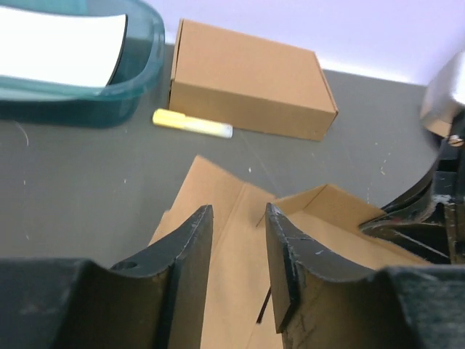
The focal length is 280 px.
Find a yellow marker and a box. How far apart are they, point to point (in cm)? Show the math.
Yellow marker: at (165, 118), depth ≈ 40.7 cm
Box: at (241, 80), depth ≈ 43.1 cm
Difference across the image ≈ 12.6 cm
Depth difference = 43.1 − 40.7 = 2.4 cm
Distance = √(difference across the image² + depth difference²) = √(12.6² + 2.4²) = 12.8 cm
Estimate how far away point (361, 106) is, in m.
0.599
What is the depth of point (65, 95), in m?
0.303
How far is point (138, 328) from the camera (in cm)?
5.3
